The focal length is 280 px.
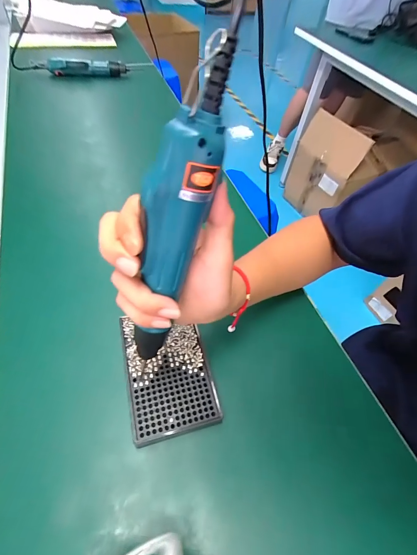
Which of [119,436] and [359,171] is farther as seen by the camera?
[359,171]

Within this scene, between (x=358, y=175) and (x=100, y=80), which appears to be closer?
(x=100, y=80)

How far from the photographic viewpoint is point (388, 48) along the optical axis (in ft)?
3.423

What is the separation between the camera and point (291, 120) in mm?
1587

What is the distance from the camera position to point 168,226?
0.178 m

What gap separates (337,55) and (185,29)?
2.989ft

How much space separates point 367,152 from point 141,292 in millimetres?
1327

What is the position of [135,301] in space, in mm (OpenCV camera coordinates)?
(-53, 18, 206)

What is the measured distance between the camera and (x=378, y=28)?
1.103 meters

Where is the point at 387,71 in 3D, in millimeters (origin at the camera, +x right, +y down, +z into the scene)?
(619, -712, 979)

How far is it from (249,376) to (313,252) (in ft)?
0.563

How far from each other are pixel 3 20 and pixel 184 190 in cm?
143.0

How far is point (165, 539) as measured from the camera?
0.639 feet

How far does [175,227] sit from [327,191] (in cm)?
131.9

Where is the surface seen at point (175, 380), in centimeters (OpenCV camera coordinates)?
(-3.6, 11.3, 31.1)

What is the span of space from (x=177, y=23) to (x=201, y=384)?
1813 millimetres

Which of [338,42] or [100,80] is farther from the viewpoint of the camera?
[338,42]

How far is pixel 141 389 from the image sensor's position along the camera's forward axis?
0.302 m

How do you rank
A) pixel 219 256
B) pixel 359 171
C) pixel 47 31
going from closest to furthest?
pixel 219 256 → pixel 47 31 → pixel 359 171

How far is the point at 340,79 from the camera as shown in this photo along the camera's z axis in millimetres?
1286

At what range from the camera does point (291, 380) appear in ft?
1.121

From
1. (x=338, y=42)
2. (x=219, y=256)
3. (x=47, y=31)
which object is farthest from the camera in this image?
(x=338, y=42)

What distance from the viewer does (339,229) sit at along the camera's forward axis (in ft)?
1.104
